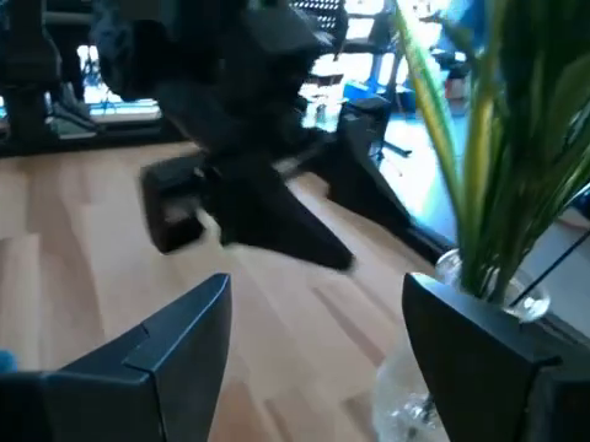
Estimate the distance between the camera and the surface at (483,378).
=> 71 millimeters from the camera.
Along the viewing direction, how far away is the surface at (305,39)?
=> Around 220 millimeters.
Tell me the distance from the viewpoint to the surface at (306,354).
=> About 314 millimeters from the camera.
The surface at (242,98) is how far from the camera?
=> Estimated at 233 millimeters.
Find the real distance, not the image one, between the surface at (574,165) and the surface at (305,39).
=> roughly 145 millimeters
